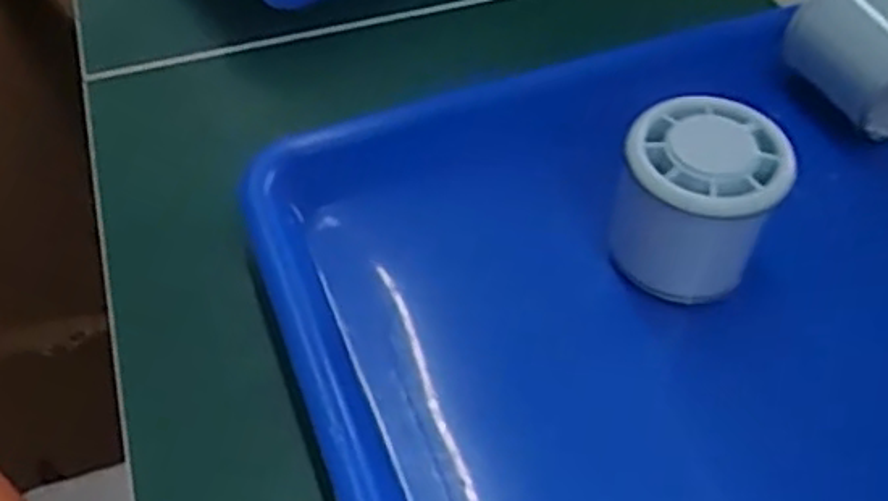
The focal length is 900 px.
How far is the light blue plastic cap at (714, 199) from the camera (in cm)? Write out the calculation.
Edge pixels: (702, 95), (702, 303)
Physical span ≈ 7.8 cm
Span in pixels = 303 - 95 = 208 px
Distance = focal length · physical span / span in pixels = 900 · 7.8 / 208 = 33.8 cm
